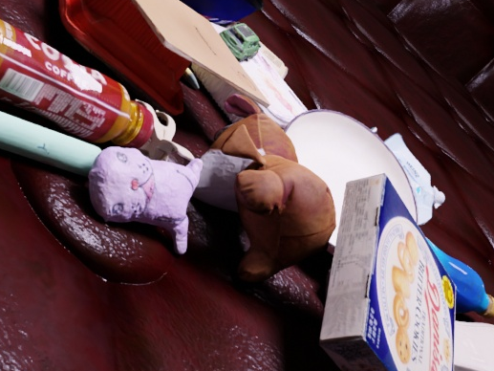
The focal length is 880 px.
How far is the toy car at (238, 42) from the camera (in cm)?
107.6
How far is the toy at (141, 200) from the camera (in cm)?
70.9
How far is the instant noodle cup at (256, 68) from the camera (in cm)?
111.9
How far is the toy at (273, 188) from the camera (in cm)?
83.2
